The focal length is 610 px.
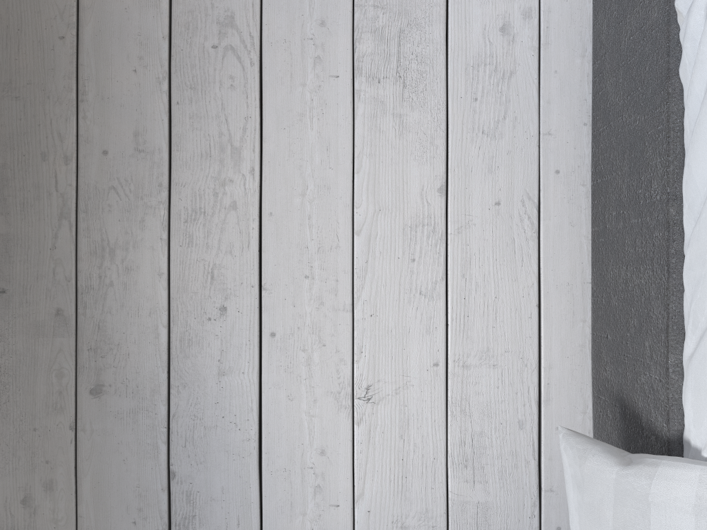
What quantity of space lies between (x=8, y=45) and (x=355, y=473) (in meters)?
1.03

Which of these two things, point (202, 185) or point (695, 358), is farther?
point (202, 185)

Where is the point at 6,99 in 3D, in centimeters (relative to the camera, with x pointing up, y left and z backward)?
(31, 65, -115)

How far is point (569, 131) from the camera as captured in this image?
1.15 m

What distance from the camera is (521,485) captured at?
1.14 m

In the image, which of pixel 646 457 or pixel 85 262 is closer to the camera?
pixel 646 457

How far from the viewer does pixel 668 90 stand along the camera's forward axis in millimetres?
836

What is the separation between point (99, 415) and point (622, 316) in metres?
0.94

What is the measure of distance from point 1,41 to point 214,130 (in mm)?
432

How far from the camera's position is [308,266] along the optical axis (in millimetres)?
1143

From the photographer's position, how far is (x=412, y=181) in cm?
114

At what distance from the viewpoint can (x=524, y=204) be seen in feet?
3.75

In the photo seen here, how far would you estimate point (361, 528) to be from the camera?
114 cm

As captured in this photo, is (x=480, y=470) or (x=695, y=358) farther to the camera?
(x=480, y=470)

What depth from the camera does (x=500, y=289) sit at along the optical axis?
1.14 meters

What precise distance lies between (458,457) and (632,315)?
1.37ft

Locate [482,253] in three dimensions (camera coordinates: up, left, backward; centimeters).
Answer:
(2, -24, -114)

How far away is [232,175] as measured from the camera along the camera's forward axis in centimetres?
115

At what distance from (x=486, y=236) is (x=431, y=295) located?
151 millimetres

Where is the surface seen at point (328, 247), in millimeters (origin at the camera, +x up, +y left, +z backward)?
(29, 46, -1144)

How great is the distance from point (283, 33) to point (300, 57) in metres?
0.06
